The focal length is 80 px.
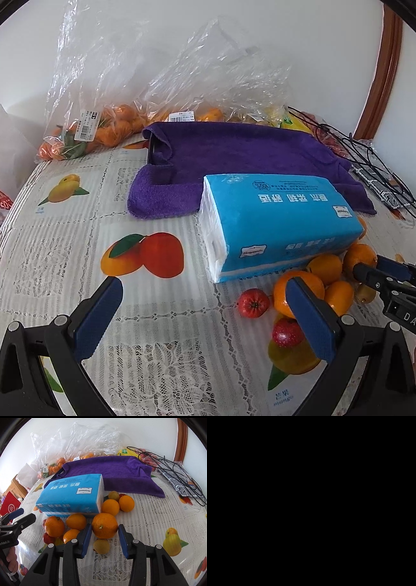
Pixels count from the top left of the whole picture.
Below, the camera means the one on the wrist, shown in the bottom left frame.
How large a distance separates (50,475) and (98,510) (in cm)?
42.9

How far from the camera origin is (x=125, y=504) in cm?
15.2

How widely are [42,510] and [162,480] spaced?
38.5 cm

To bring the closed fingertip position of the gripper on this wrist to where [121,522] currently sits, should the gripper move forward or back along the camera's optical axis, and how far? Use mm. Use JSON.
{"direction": "forward", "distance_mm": 24}

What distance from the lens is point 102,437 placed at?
285mm

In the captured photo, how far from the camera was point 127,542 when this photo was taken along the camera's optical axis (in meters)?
0.074

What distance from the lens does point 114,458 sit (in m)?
0.318

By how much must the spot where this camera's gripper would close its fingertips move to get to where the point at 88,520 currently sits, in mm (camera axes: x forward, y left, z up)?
(30, 34, 5)

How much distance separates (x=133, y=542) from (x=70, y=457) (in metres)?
0.467

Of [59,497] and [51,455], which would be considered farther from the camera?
[51,455]

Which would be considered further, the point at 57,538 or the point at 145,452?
the point at 145,452

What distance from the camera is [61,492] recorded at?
0.138 metres

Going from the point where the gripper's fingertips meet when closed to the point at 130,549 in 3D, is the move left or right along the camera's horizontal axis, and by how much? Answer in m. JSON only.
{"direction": "right", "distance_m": 0.025}

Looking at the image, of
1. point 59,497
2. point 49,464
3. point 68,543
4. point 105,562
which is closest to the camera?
point 68,543

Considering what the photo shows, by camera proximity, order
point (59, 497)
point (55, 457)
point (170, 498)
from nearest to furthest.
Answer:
point (59, 497), point (170, 498), point (55, 457)

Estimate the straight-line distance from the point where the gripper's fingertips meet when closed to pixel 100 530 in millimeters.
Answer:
19

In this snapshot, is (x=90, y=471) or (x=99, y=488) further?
(x=90, y=471)

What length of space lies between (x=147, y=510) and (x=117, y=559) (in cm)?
11.9

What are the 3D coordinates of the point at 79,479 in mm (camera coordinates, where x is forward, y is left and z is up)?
(154, 51, 54)

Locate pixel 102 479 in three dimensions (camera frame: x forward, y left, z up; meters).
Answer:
(0.168, 0.005, 0.057)

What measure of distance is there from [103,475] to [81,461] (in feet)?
0.563

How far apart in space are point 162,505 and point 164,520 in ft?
0.138

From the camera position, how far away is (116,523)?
11.9 cm

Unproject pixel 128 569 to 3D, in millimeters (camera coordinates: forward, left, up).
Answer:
(92, -38, -101)

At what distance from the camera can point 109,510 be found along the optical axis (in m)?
0.144

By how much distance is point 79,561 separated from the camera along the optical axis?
0.108 m

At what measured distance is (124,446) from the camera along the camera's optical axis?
14.32 inches
